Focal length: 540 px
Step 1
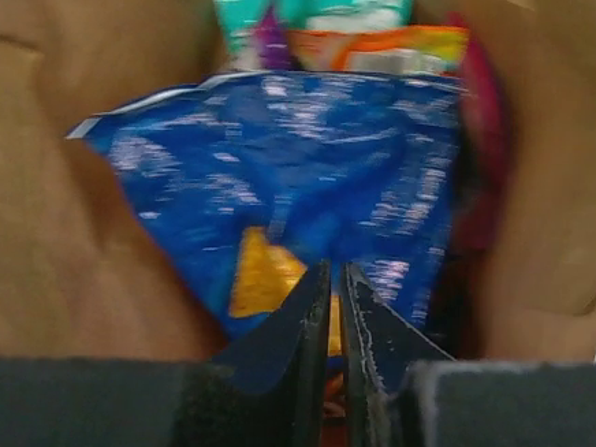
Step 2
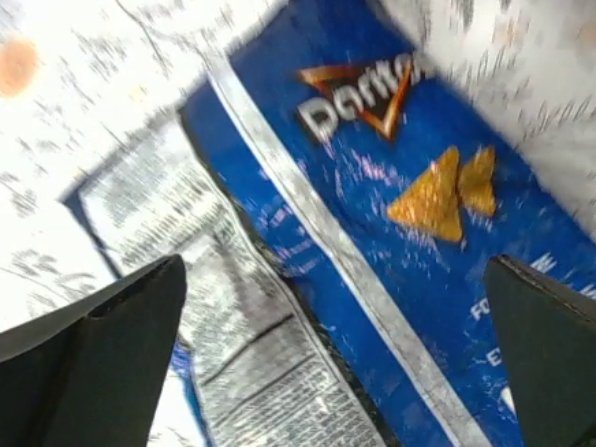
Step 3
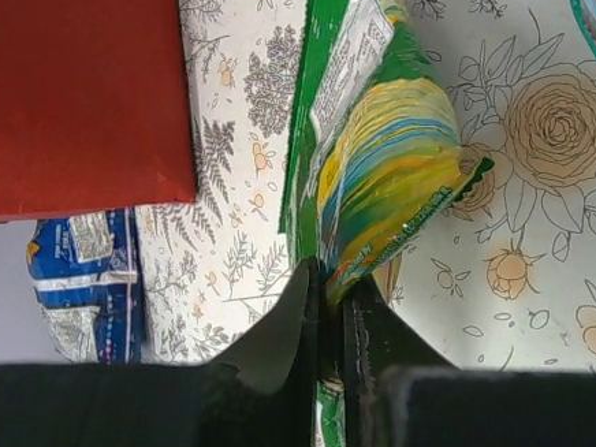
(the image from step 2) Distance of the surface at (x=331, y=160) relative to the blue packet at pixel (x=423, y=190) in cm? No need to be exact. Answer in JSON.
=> {"estimate_cm": 4}
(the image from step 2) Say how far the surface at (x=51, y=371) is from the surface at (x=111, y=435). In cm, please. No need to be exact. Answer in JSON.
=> {"estimate_cm": 3}
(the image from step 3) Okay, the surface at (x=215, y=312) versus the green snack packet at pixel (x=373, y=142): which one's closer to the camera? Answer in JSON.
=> {"estimate": "green snack packet at pixel (x=373, y=142)"}
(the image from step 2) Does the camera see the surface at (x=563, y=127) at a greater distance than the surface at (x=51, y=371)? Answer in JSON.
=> {"estimate": true}
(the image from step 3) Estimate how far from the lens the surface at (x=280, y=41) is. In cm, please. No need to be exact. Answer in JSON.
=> {"estimate_cm": 28}
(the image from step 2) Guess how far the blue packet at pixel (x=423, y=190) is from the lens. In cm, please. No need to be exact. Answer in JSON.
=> {"estimate_cm": 20}
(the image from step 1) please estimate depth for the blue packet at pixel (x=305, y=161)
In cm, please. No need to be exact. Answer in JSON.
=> {"estimate_cm": 22}
